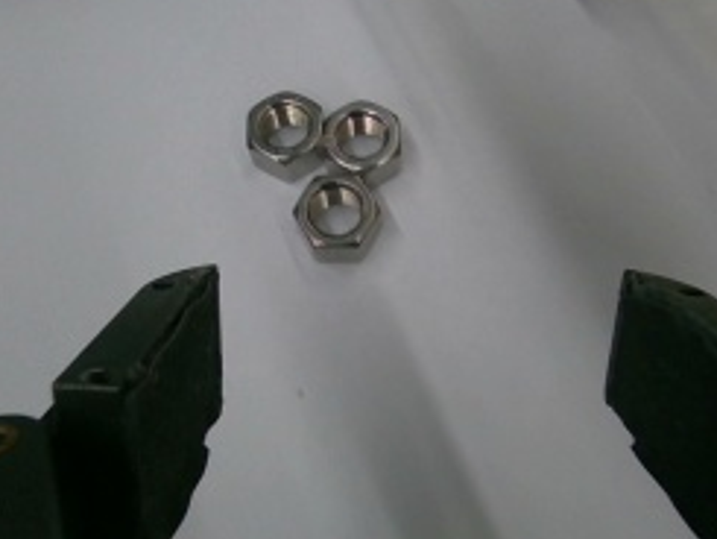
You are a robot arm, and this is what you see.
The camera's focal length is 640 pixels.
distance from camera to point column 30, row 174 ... 187 millimeters
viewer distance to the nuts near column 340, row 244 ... 171 millimeters
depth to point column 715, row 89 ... 186 millimeters
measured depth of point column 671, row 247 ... 172 millimeters
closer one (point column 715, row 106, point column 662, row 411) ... point column 662, row 411
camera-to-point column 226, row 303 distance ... 173 millimeters
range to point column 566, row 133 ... 184 millimeters
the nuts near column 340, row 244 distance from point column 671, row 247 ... 89 millimeters
